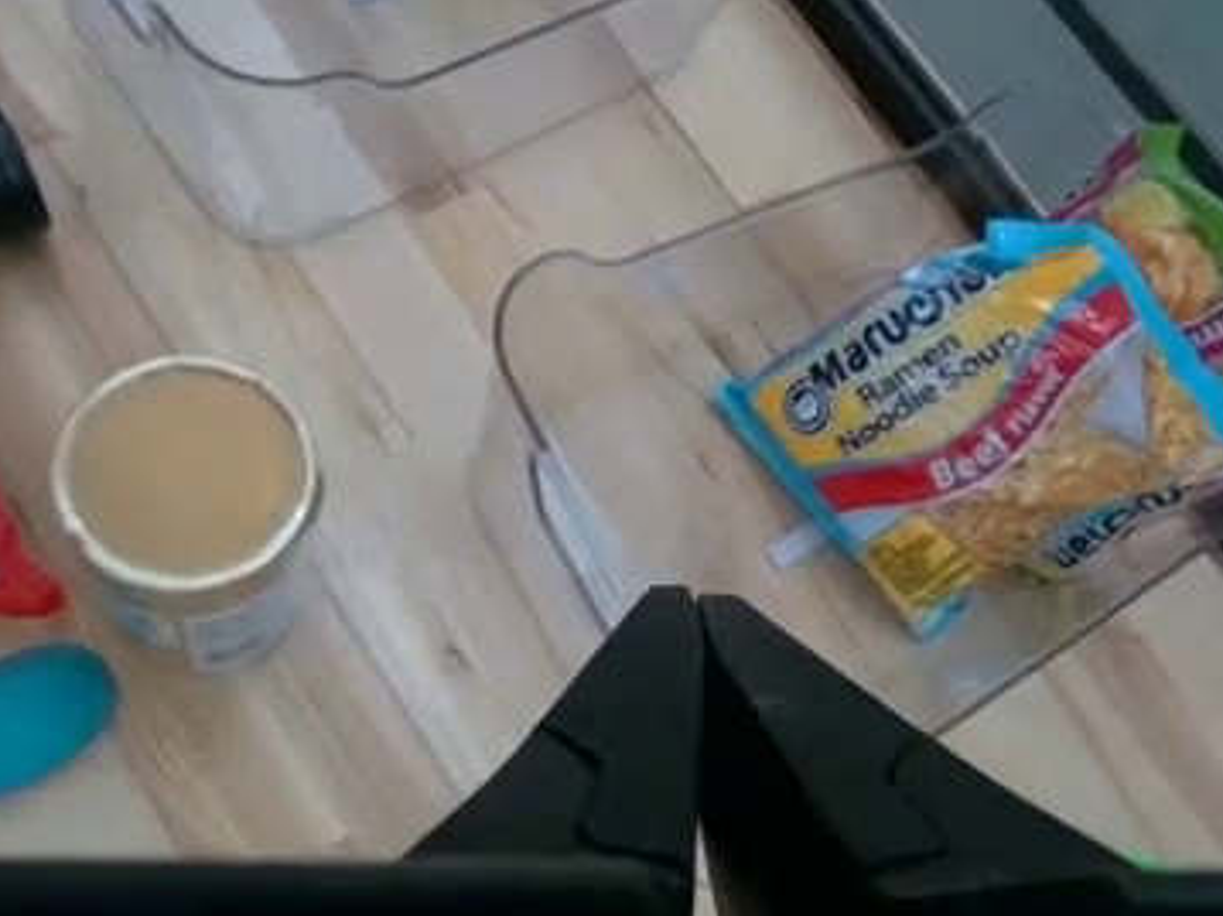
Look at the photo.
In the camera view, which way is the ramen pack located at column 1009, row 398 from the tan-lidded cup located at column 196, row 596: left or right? right
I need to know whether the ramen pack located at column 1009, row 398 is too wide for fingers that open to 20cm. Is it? No
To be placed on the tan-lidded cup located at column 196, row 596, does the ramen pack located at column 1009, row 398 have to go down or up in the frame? down
